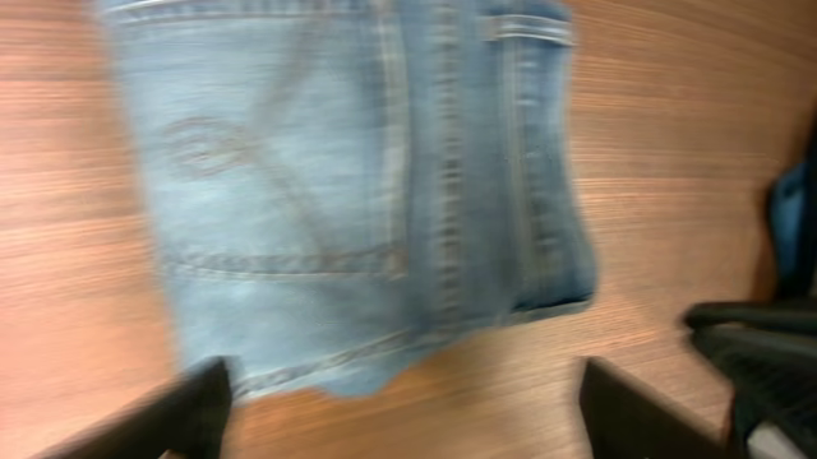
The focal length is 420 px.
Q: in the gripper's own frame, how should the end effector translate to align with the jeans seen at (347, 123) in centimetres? left 3.6 / up 2.2
